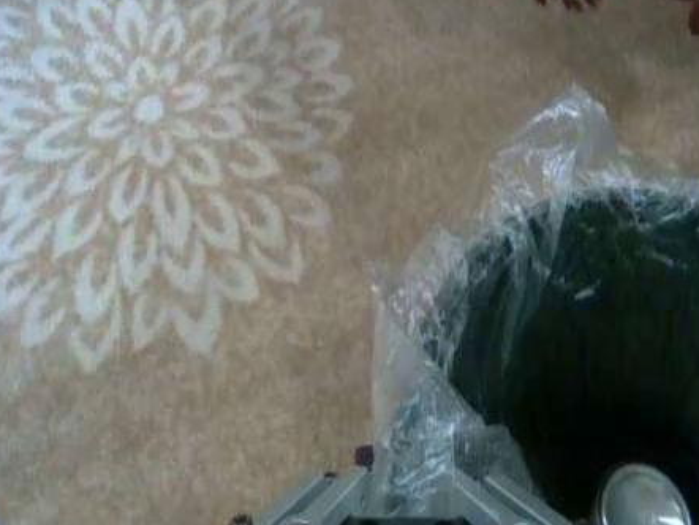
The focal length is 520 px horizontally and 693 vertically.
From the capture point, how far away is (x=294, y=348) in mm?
482

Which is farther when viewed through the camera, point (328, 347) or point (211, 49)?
point (211, 49)

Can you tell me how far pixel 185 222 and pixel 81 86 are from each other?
19.0 centimetres

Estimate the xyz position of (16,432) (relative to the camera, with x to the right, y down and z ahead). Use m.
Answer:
(-0.285, 0.109, 0.445)

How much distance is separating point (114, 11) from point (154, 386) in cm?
37.4

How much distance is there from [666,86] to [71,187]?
69.4cm

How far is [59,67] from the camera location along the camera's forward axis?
604 millimetres

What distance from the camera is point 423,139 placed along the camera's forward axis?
57.4 cm

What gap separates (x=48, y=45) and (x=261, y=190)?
298mm

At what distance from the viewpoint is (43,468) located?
43.4 cm

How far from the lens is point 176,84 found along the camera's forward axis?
60.1 centimetres

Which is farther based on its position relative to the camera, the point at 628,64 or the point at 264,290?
the point at 628,64

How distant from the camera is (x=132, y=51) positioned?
617 millimetres

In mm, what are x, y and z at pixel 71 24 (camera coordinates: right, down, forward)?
(-330, -212, 631)

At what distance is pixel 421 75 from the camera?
0.611 metres

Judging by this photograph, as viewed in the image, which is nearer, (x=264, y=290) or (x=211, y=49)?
(x=264, y=290)

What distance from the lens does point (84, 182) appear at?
1.792 feet

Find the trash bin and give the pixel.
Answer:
[677,364]
